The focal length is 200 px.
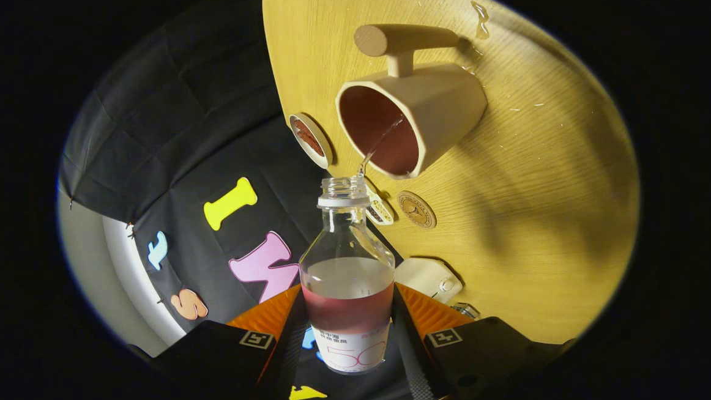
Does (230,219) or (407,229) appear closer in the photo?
(407,229)

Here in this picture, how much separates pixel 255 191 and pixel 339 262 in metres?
0.85

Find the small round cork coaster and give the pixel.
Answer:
(416, 209)

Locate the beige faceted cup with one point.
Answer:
[411,120]

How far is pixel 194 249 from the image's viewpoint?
73.1 cm

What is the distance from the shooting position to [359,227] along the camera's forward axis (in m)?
0.12

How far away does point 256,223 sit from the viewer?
0.78m

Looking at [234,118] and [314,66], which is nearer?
[314,66]

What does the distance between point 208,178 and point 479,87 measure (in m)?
1.14

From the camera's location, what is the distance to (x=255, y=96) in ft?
2.63

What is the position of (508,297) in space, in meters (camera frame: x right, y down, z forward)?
(0.299, 0.214, 0.257)

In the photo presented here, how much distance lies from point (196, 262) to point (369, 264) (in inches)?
40.98

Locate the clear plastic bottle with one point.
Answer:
(347,276)

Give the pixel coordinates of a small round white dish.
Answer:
(311,140)

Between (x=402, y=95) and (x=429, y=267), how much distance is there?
0.44 metres

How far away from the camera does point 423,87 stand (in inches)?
3.03

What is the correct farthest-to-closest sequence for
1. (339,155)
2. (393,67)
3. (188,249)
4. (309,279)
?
(188,249), (339,155), (309,279), (393,67)

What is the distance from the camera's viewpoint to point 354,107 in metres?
0.11

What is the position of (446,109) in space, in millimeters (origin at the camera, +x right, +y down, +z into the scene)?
(46, -53, 84)

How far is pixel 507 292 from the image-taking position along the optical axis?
0.25m

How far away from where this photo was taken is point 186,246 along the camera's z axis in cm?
73.2

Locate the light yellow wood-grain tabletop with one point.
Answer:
[536, 209]
